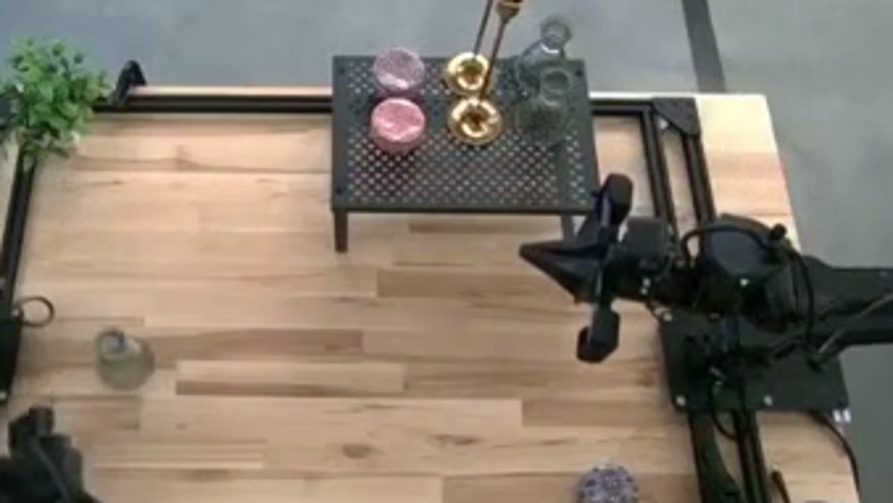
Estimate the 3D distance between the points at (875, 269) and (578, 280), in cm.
27.6
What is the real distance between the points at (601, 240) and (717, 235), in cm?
11.4
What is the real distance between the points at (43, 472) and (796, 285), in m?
0.73
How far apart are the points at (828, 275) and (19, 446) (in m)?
0.81
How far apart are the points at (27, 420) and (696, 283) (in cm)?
67.4
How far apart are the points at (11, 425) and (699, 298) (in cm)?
69.8
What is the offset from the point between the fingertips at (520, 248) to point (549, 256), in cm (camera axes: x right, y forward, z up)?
2.6, -1.4, -0.8
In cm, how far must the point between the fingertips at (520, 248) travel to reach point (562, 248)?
4.1
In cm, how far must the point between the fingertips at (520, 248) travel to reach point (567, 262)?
4.9
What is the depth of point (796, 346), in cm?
91.0
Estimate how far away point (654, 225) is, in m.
0.77
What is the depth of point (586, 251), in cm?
84.0
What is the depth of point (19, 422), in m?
0.85
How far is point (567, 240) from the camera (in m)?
0.84
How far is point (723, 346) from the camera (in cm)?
91.5
